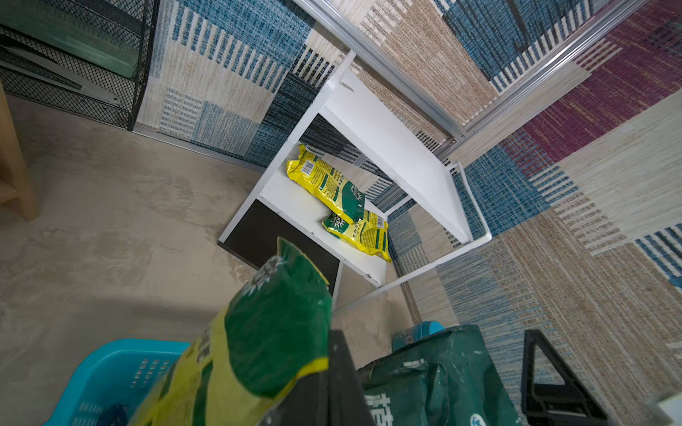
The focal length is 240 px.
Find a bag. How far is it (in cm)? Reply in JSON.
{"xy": [309, 170], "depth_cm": 42.9}
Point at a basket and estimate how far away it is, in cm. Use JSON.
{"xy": [114, 376], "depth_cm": 26.3}
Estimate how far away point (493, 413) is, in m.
0.256
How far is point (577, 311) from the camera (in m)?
0.510
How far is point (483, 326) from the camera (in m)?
0.641
